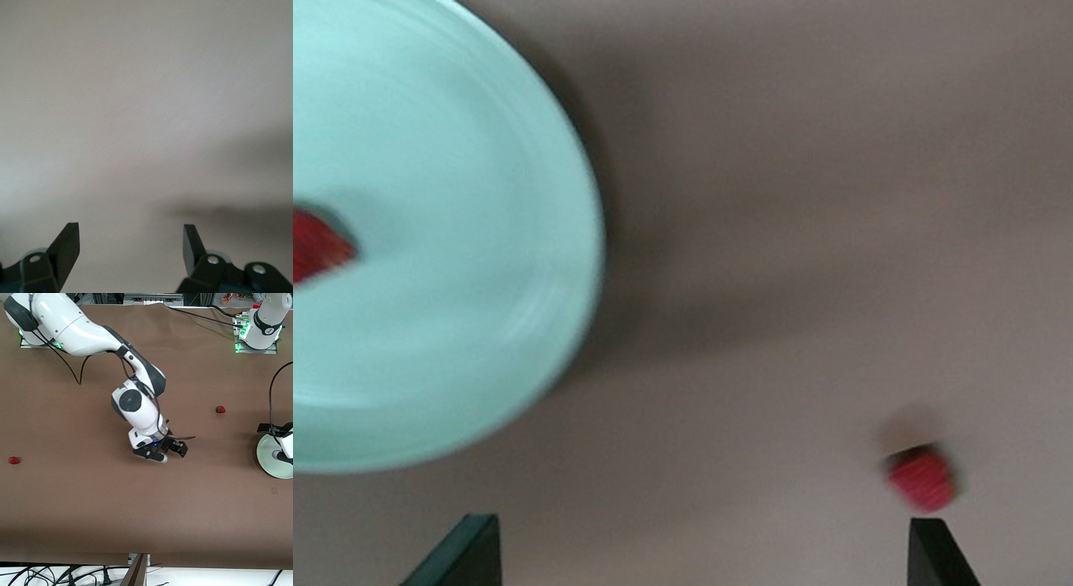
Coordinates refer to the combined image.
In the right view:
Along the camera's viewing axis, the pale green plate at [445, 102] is twenty-five centimetres out.
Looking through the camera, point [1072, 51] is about twenty-eight centimetres away.
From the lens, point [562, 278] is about twenty-eight centimetres away.
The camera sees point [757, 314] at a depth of thirty-two centimetres.
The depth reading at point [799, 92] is twenty-seven centimetres.
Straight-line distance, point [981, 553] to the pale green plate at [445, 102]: thirty-nine centimetres.
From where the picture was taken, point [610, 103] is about twenty-seven centimetres away.
